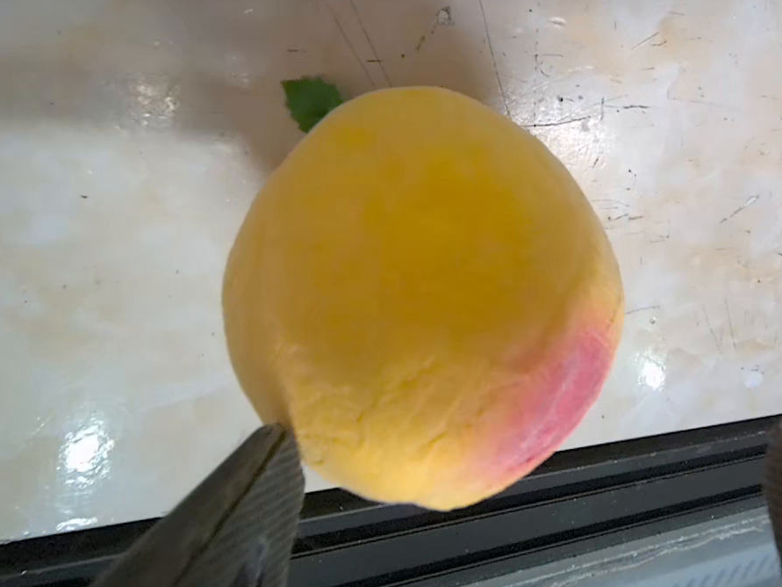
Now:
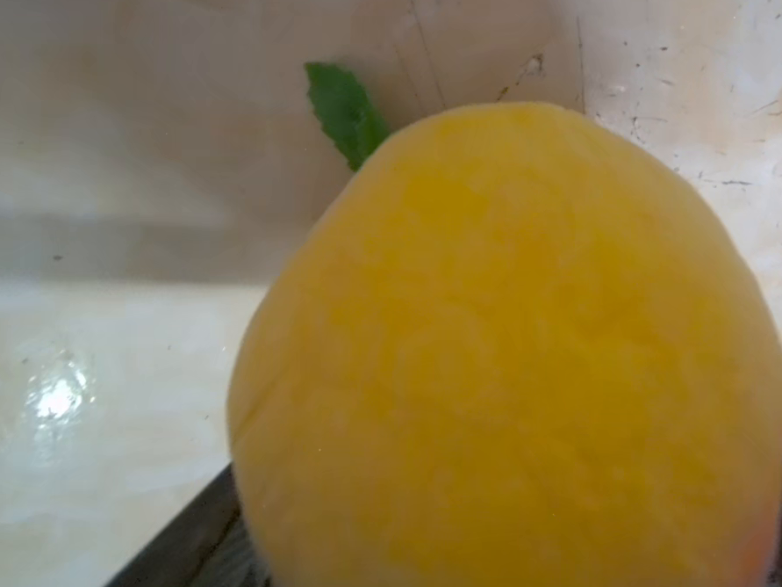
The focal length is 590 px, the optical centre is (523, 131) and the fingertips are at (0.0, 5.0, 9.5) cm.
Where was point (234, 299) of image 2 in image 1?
[223, 227]
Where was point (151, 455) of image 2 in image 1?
[171, 370]
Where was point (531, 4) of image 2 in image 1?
out of view
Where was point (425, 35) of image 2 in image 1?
out of view
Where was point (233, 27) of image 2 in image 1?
[202, 1]
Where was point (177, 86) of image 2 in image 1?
[164, 51]
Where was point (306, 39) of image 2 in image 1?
[259, 7]
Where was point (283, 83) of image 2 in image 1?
[246, 42]
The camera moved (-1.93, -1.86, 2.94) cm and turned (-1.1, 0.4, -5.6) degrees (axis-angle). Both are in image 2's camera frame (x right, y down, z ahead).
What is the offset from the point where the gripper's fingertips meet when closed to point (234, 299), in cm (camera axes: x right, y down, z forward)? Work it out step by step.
Same point in image 1: (223, 227)
Lens distortion: small
Corrected for the turn = (223, 227) rotated by (1.1, -0.4, 5.6) degrees = (211, 186)
Disparity in y = 186 - 299 = -113 px
Pixels from centre = 186 - 131 = 55 px
Depth = (focal length × move down - pixels from centre × move ahead) / disparity = (590 × (-1.86) - 55 × 2.94) / (-113) = (-1097.4 - 161.7) / (-113) = -1259.1 / (-113) = 11.1 cm
Right of the camera ≈ -5.5 cm
Down from the camera ≈ 3.0 cm
Offset = (right, down, depth) - fingertips = (-5.5, 3.0, 11.1) - (0.0, 5.0, 9.5) = (-5.5, -2.0, 1.6) cm
Between the fingers? no
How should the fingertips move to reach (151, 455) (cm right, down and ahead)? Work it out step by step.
Same point in image 1: (171, 370)
Lens distortion: small
Corrected for the turn = (171, 370) rotated by (1.1, -0.4, 5.6) degrees = (147, 322)
Disparity in y = 322 - 455 = -133 px
Pixels from centre = 322 - 131 = 191 px
Depth = (focal length × move down - pixels from centre × move ahead) / disparity = (590 × (-1.86) - 191 × 2.94) / (-133) = (-1097.4 - 561.54) / (-133) = -1658.94 / (-133) = 12.5 cm
Right of the camera ≈ -7.9 cm
Down from the camera ≈ 6.4 cm
Offset = (right, down, depth) - fingertips = (-7.9, 6.4, 12.5) - (0.0, 5.0, 9.5) = (-7.9, 1.4, 3.0) cm
Between the fingers? no
